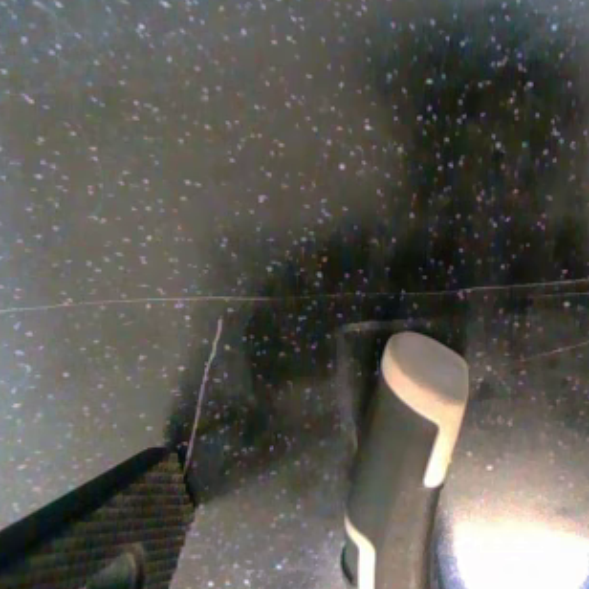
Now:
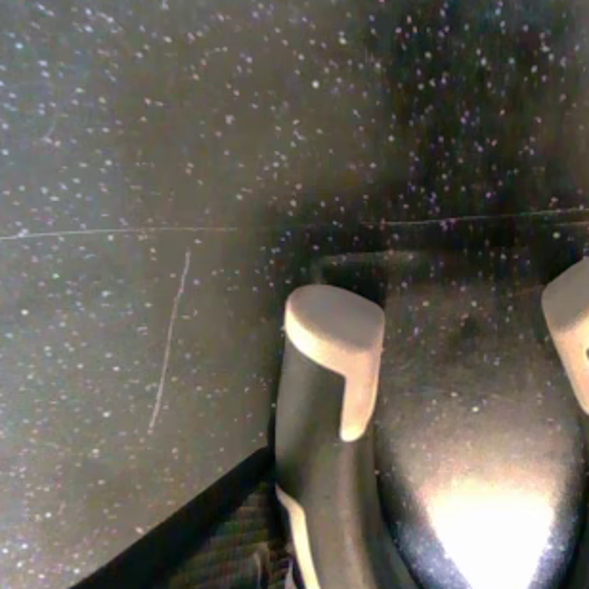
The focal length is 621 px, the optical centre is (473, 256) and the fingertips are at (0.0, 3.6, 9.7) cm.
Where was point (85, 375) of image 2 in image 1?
[119, 434]
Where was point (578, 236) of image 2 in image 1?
[587, 305]
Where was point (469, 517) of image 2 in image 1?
[492, 568]
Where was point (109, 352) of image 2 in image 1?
[143, 413]
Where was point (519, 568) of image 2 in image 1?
out of view
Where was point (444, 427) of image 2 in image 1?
[460, 484]
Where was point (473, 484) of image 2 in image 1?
[487, 540]
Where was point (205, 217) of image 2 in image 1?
[237, 287]
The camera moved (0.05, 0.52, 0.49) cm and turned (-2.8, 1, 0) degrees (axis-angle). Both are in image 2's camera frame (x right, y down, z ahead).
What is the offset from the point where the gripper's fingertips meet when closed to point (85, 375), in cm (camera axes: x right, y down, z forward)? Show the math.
Same point in image 1: (119, 434)
Lens distortion: small
With the camera's turn undone = (119, 434) rotated by (2.8, -1, 0) degrees = (109, 403)
Parallax in y = 403 − 375 = 28 px
Pixels from centre = 403 − 256 = 147 px
Depth = (focal length × move down − pixels from centre × move ahead) / parallax = (621 × 0.52 − 147 × 0.49) / 28 = (322.92 − 72.03) / 28 = 250.89 / 28 = 9.0 cm
Right of the camera = (x − centre x) × depth / focal length = (85 − 473) × 9.0 / 621 = -5.6 cm
Down from the camera = (y − centre y) × depth / focal length = (375 − 256) × 9.0 / 621 = 1.7 cm
From the fingertips = (right, down, depth) − fingertips = (-5.6, 1.7, 9.0) − (0.0, 3.6, 9.7) = (-5.6, -1.9, -0.7) cm
Between the fingers? no
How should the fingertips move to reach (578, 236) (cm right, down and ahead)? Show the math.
Same point in image 1: (587, 305)
Lens distortion: small
With the camera's turn undone = (587, 305) rotated by (2.8, -1, 0) degrees = (576, 274)
Parallax in y = 274 − 236 = 38 px
Pixels from centre = 274 − 256 = 18 px
Depth = (focal length × move down − pixels from centre × move ahead) / parallax = (621 × 0.52 − 18 × 0.49) / 38 = (322.92 − 8.82) / 38 = 314.1 / 38 = 8.3 cm
Right of the camera = (x − centre x) × depth / focal length = (578 − 473) × 8.3 / 621 = 1.4 cm
Down from the camera = (y − centre y) × depth / focal length = (236 − 256) × 8.3 / 621 = -0.3 cm
From the fingertips = (right, down, depth) − fingertips = (1.4, -0.3, 8.3) − (0.0, 3.6, 9.7) = (1.4, -3.9, -1.4) cm
Between the fingers? no
